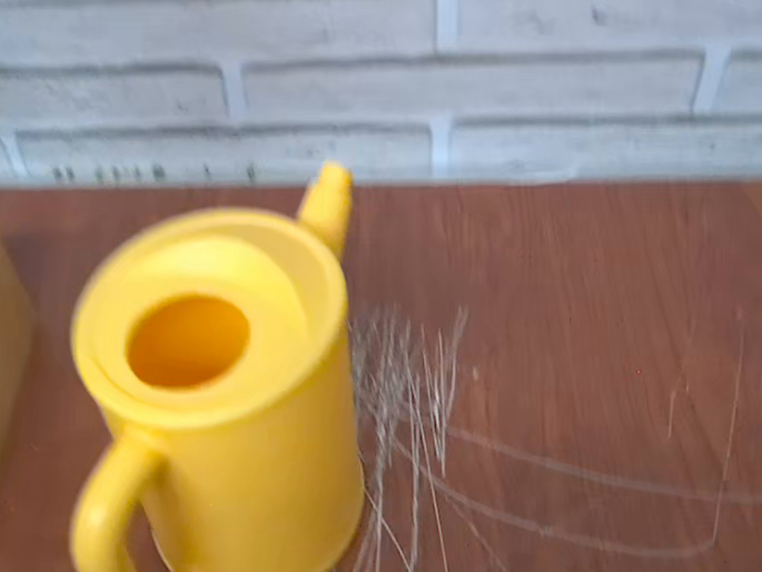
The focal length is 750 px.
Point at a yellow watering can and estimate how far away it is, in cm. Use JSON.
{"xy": [210, 314], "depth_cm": 27.4}
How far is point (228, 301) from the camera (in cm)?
26.5
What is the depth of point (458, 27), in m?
0.479
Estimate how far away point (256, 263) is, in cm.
27.1
